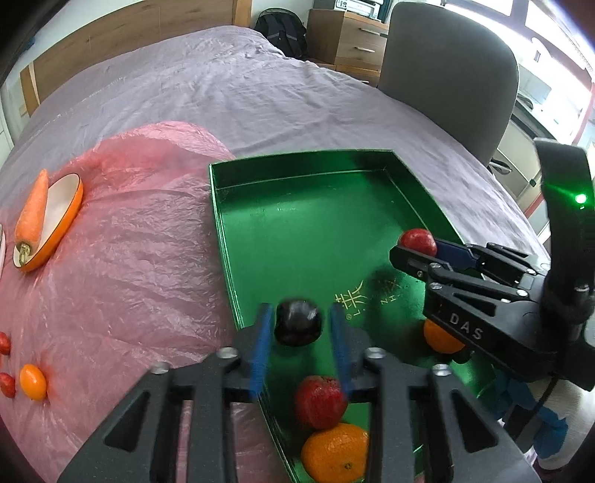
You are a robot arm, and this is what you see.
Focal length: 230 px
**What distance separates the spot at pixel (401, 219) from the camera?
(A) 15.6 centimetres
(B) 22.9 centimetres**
B

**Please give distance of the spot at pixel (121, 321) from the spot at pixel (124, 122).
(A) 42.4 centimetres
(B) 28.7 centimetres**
A

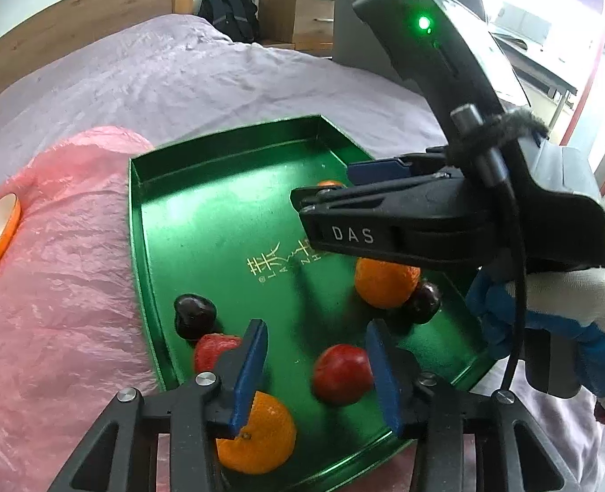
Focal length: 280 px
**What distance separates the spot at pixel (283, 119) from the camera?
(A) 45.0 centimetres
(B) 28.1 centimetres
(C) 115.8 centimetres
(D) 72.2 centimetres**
B

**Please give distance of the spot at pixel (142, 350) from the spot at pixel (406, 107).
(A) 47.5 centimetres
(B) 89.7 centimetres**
A

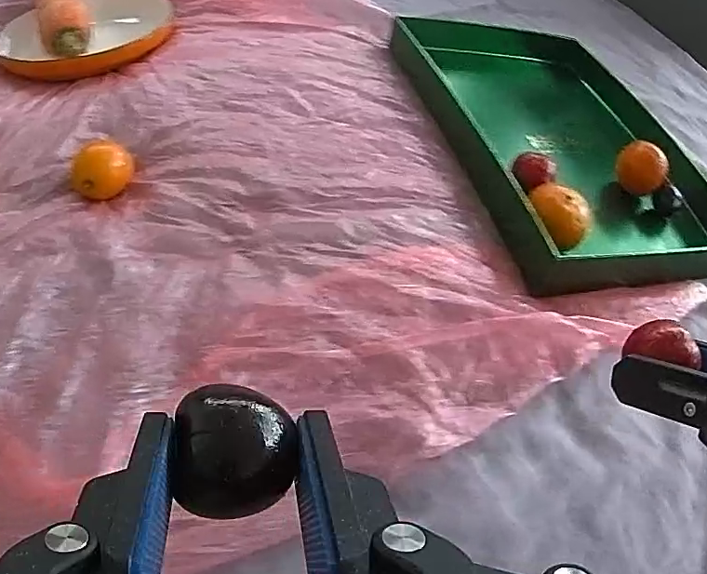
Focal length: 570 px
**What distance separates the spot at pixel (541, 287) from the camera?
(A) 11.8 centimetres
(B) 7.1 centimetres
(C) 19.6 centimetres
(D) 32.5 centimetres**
D

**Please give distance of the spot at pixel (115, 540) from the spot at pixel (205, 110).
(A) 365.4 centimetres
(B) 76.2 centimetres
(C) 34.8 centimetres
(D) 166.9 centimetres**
C

